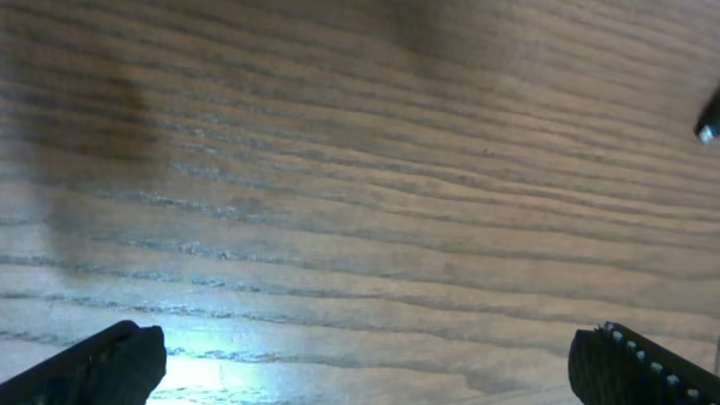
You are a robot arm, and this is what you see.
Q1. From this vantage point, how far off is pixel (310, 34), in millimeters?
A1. About 139 millimeters.

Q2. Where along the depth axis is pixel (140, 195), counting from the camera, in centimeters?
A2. About 13.2 centimeters.

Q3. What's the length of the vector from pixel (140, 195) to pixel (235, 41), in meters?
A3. About 0.051 meters.

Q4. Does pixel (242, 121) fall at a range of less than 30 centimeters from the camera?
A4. Yes.

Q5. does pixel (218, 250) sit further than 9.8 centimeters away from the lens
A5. Yes.

